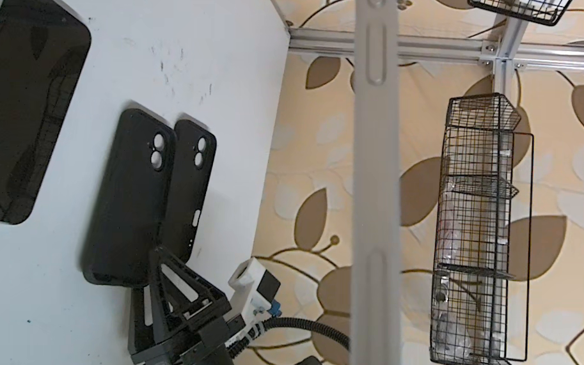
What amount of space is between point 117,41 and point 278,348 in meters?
0.54

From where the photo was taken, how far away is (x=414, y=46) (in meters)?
0.78

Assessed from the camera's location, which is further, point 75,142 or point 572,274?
point 572,274

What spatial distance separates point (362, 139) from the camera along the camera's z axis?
0.229 ft

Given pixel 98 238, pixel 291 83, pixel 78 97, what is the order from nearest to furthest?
pixel 78 97
pixel 98 238
pixel 291 83

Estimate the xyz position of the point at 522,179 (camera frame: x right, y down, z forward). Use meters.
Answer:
(0.406, -0.003, 0.689)

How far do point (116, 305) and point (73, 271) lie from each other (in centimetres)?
7.0

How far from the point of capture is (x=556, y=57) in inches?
27.47

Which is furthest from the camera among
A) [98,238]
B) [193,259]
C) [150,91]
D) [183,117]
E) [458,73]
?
[458,73]

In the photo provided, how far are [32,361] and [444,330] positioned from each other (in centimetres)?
43.4

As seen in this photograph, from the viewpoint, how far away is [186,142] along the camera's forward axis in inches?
20.69

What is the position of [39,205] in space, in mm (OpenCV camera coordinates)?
(-181, 14, 364)

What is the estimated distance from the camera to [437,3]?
0.67 meters

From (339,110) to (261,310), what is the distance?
1.489ft

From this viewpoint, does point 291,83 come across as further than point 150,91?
Yes

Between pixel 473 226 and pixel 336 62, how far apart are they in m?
0.41

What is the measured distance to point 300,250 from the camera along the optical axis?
79.8 cm

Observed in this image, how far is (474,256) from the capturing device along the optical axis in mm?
656

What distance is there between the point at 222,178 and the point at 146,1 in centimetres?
24.7

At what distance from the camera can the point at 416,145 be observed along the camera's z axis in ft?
2.53

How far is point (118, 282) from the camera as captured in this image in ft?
1.46

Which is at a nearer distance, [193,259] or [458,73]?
[193,259]

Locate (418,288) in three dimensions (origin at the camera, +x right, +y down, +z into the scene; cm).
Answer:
(22.2, 17.1, 72.1)
